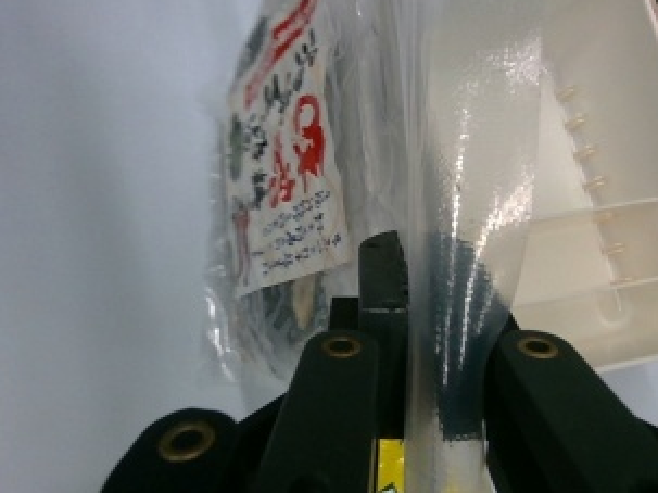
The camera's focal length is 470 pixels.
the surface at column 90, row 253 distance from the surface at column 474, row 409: 282 millimeters
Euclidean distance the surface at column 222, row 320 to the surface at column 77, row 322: 83 millimeters
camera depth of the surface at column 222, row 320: 298 millimeters
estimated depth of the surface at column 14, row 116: 314 millimeters
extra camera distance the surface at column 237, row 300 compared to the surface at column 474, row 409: 223 millimeters
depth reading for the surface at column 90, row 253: 300 millimeters
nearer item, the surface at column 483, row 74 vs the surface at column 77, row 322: the surface at column 483, row 74
